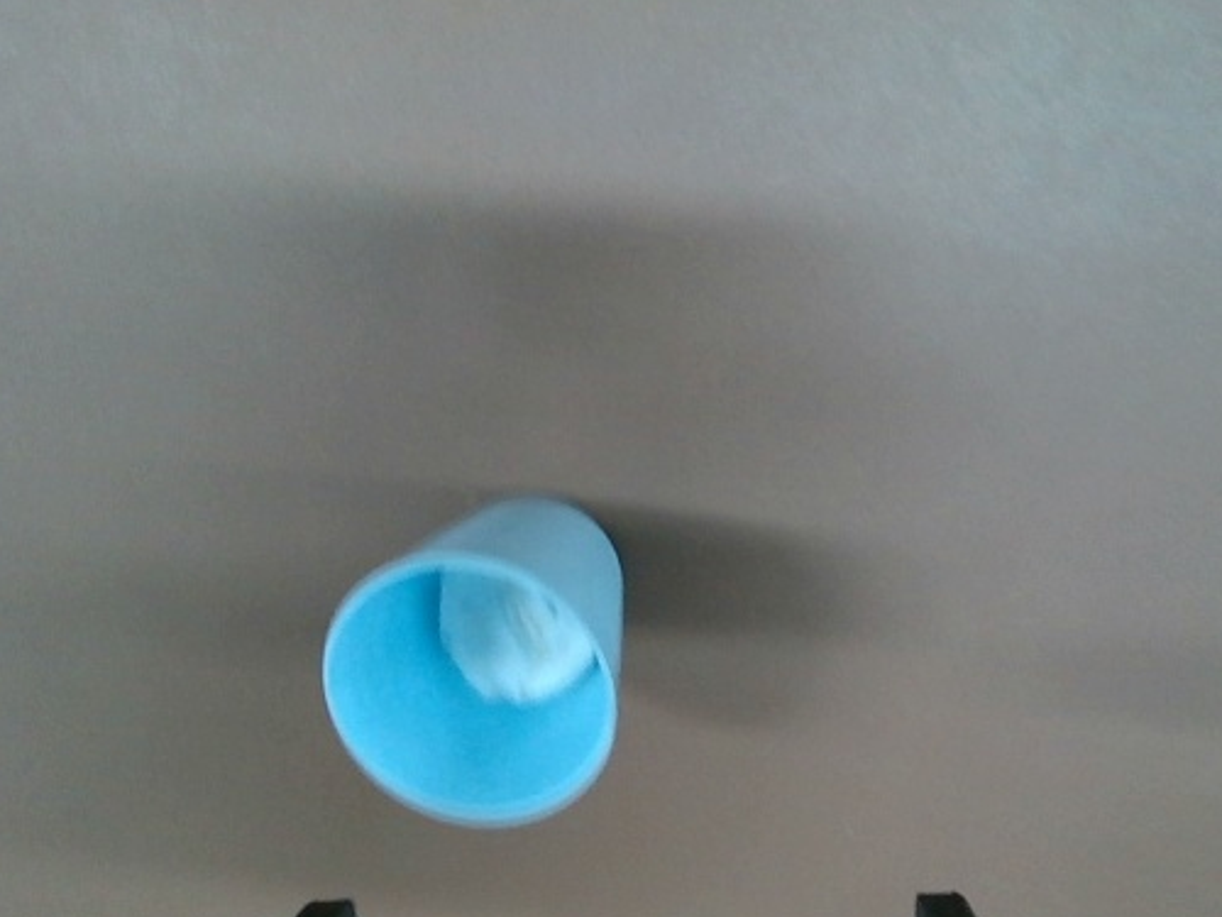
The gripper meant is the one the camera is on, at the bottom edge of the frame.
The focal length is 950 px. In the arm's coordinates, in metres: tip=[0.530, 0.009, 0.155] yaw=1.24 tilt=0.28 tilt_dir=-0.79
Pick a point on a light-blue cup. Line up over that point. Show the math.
Light-blue cup: at (470, 659)
Spot straight below the gripper: (726, 562)
Error right in the image ≈ -0.087 m
Error up in the image ≈ -0.032 m
Image right, in the arm's axes = (cos(yaw), sin(yaw)) = (cos(1.24), sin(1.24)) = (0.325, 0.946)
Image up, in the arm's axes = (-sin(yaw), cos(yaw)) = (-0.946, 0.325)
Move = error right · image right + error up · image up = -0.087 · (0.325, 0.946) + (-0.032) · (-0.946, 0.325) = (0.002, -0.093) m
Goal = tip + move = (0.530, 0.009) + (0.002, -0.093) = (0.532, -0.084) m
Length of the move = √(0.002² + (-0.093)²) = 0.093 m
Already lined up (within 0.02 m)? 0.093 ≥ 0.02, so no
